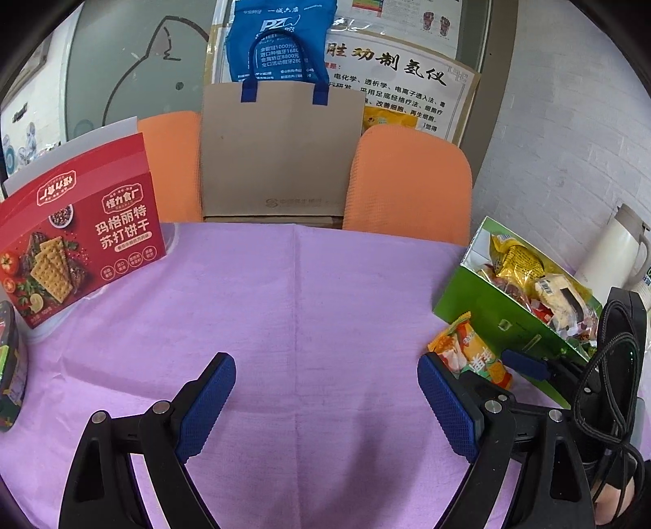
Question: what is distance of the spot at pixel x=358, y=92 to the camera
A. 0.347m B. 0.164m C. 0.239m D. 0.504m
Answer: D

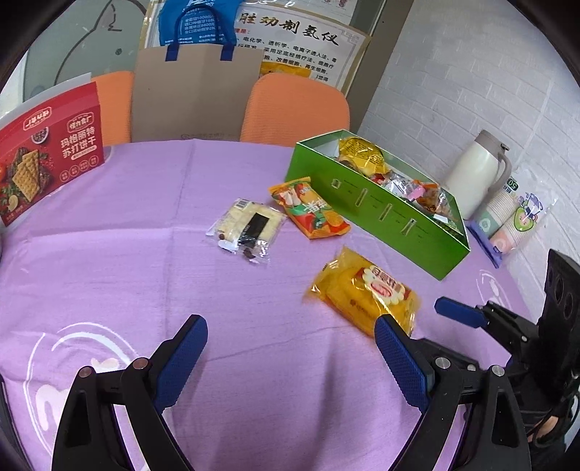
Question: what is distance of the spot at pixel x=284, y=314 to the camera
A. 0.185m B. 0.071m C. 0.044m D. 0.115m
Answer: A

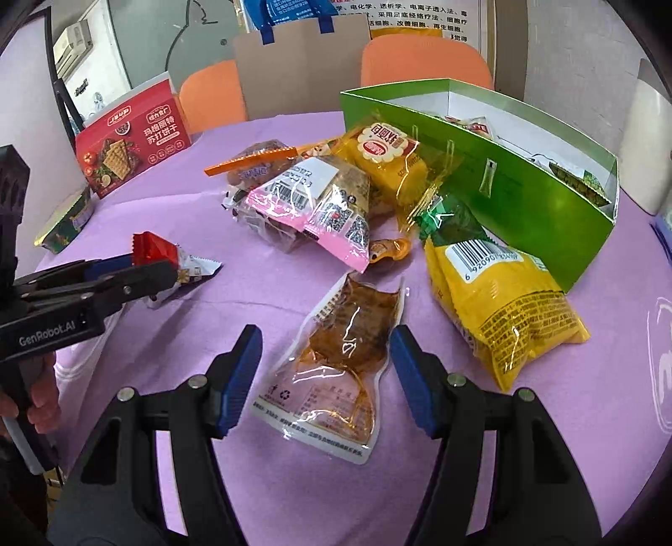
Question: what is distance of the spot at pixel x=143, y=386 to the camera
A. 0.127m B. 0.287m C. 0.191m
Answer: A

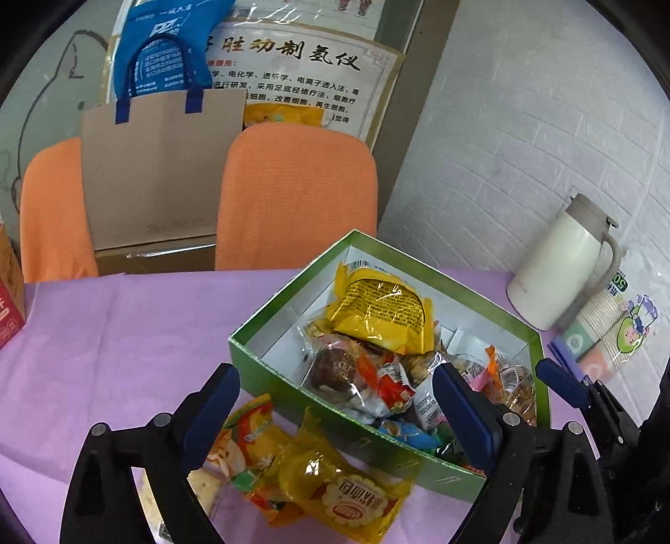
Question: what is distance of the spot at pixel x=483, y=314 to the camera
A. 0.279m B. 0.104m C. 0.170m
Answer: A

